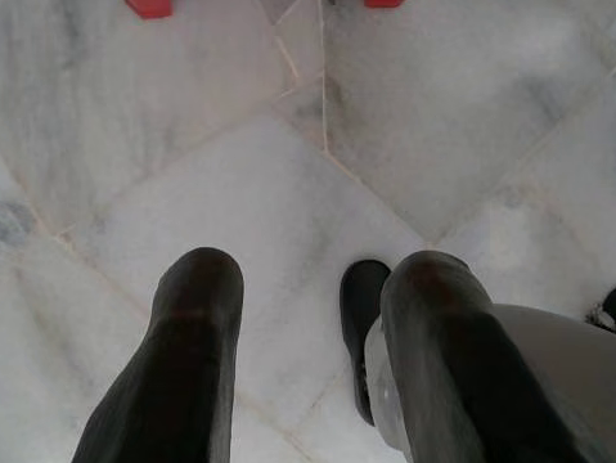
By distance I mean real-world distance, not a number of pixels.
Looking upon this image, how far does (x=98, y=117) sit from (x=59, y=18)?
0.132m

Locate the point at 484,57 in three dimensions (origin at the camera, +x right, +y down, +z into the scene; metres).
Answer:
(0.205, -0.203, 0.638)

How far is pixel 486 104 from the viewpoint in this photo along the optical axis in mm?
637

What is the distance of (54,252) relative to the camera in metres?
0.639

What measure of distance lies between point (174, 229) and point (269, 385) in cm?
22.3

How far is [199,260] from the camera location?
3.83 inches

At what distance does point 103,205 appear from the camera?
2.094ft

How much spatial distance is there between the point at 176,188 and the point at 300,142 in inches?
6.30

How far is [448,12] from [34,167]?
53.6 cm

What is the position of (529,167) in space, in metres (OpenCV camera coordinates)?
(0.258, -0.074, 0.635)

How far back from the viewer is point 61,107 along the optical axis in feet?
2.105

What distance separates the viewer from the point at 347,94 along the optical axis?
2.091ft

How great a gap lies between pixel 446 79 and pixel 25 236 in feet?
1.807

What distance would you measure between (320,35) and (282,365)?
15.72 inches

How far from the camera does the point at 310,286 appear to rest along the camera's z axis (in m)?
0.633

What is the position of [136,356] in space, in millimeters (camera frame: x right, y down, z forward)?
(-24, 17, 71)

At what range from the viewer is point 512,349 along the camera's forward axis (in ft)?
0.238

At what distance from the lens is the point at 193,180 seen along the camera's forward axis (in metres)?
0.637
